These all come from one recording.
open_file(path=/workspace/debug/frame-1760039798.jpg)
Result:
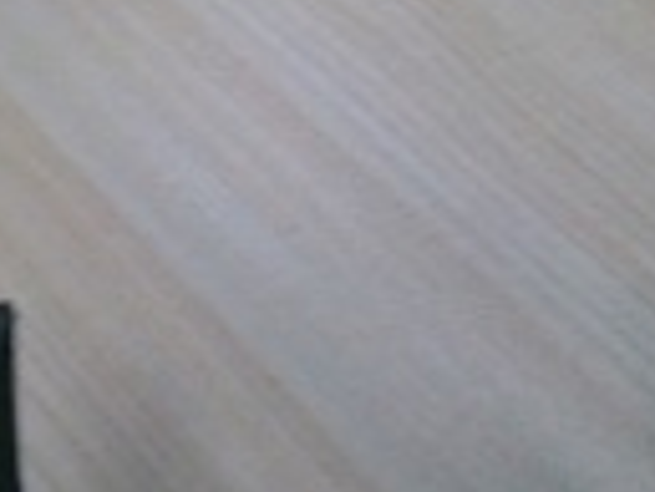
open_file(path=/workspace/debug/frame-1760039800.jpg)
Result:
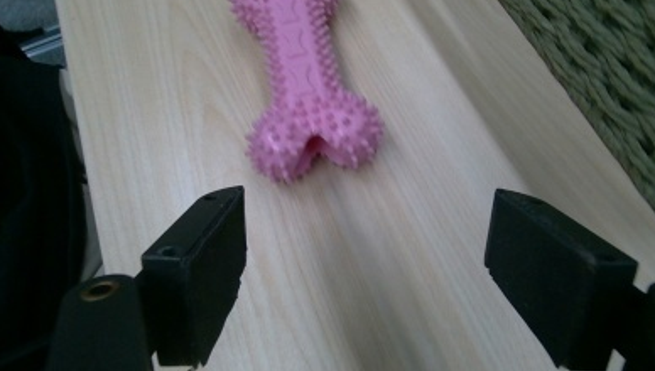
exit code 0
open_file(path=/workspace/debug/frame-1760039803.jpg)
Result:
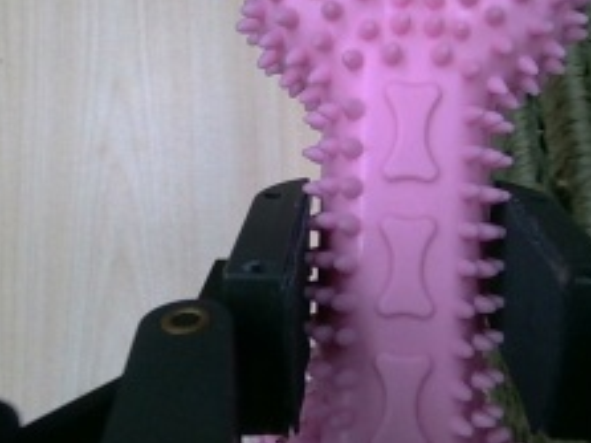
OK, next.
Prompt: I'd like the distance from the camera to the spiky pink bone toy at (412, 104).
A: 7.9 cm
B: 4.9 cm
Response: A

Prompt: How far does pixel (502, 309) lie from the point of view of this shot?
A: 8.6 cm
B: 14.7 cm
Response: A

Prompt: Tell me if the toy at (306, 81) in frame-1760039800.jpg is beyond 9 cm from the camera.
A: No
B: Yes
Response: B

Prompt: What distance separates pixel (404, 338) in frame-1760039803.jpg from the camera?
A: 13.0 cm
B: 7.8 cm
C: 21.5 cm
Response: B

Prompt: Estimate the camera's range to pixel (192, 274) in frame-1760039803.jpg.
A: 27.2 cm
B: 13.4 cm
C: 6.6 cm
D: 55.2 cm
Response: A

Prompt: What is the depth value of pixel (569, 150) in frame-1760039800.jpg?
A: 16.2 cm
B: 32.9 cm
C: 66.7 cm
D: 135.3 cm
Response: A

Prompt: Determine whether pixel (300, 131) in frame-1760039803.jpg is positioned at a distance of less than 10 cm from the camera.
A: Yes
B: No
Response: B

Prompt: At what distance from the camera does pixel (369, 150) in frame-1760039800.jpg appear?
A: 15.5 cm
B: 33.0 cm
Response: A

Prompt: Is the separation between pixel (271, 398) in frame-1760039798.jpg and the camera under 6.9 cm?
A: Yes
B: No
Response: B

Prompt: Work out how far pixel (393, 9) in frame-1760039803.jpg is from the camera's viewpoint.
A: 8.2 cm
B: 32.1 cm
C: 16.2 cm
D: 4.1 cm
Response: A

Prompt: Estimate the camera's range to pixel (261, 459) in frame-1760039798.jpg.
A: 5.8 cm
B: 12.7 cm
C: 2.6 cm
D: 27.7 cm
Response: B

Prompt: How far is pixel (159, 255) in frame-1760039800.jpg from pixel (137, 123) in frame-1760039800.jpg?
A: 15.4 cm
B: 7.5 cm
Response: A

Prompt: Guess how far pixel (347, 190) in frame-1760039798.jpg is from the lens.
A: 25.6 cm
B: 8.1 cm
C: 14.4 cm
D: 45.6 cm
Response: C

